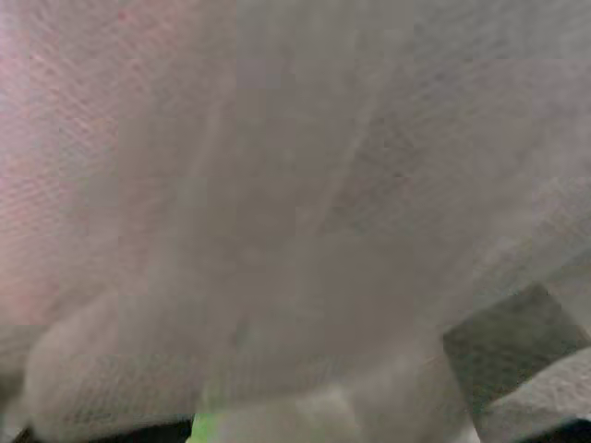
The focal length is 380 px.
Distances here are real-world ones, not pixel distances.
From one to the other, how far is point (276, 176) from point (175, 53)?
0.112ft

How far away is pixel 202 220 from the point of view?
8.6 centimetres

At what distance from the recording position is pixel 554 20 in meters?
0.08

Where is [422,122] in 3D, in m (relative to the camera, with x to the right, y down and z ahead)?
(0.029, -0.022, 0.086)

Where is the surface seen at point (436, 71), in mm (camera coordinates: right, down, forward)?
(31, -32, 81)

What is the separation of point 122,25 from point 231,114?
0.089ft

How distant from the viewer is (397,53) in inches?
3.20

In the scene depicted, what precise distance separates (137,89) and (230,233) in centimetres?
3.6

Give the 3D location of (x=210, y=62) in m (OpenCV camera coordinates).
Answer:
(-0.018, -0.033, 0.079)

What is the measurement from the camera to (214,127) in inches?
3.34

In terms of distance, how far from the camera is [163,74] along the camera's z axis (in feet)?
0.26

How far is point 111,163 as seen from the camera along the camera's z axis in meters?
0.07

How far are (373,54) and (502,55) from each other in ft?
0.10

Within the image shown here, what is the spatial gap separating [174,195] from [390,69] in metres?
0.06

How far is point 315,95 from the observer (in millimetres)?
86

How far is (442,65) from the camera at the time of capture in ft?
0.27

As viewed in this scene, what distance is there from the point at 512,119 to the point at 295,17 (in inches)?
2.22

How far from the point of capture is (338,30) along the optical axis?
0.08 metres
